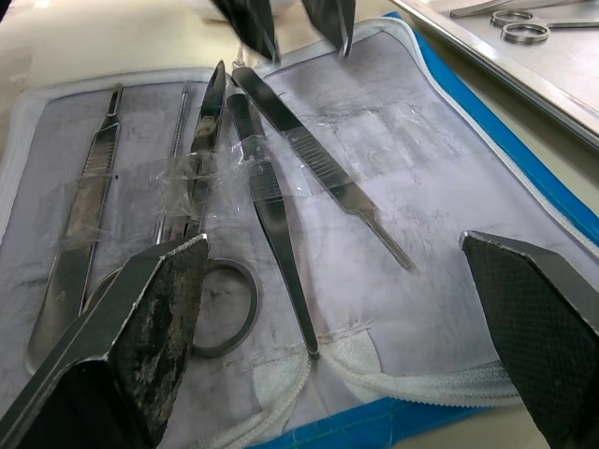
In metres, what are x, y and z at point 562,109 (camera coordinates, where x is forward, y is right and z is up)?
(0.127, 0.091, 0.039)

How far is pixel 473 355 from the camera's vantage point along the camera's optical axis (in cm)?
8.3

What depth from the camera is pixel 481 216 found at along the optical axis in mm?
105

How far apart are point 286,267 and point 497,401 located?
0.181 ft

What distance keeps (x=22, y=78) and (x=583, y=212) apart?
0.25 metres

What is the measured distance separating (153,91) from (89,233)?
75 mm

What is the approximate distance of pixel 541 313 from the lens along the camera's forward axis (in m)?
0.07

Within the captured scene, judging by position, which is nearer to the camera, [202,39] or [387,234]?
[387,234]

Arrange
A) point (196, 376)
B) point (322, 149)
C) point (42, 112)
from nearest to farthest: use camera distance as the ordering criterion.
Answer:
point (196, 376), point (322, 149), point (42, 112)

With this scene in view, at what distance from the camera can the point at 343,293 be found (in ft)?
0.31

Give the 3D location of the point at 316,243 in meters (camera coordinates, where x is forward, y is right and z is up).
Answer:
(0.102, 0.004, -0.006)

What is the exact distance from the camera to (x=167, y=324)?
0.240ft

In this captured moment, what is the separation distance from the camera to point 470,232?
97 millimetres

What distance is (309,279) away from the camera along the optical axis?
96 millimetres

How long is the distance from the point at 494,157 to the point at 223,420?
107 millimetres

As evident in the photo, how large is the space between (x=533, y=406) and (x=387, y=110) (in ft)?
0.34

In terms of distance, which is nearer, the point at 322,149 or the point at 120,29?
the point at 322,149

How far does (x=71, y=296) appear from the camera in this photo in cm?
9.7

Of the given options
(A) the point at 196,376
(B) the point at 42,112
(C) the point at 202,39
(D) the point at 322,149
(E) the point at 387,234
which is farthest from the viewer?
(C) the point at 202,39

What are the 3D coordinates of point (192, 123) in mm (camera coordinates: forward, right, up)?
(140, -41, 38)

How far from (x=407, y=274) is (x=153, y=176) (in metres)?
0.09

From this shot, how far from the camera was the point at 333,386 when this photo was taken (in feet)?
0.26

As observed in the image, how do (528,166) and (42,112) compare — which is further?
(42,112)
